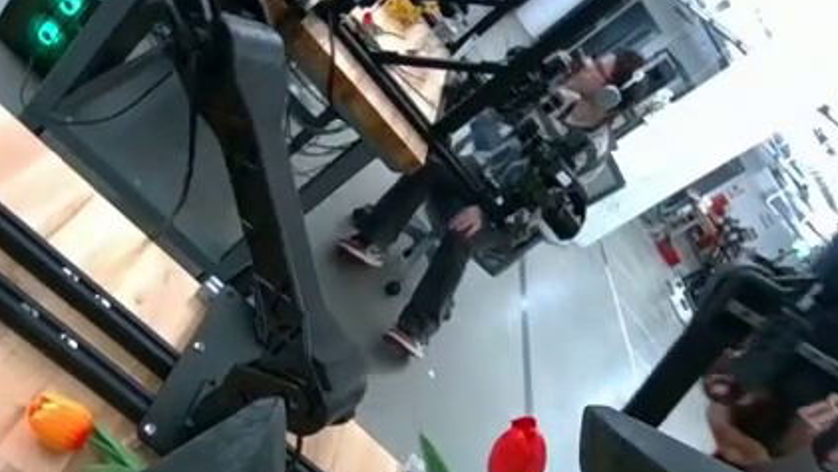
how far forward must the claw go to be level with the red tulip Close to 0.209 meters.
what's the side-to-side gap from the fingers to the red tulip 0.061 meters right.
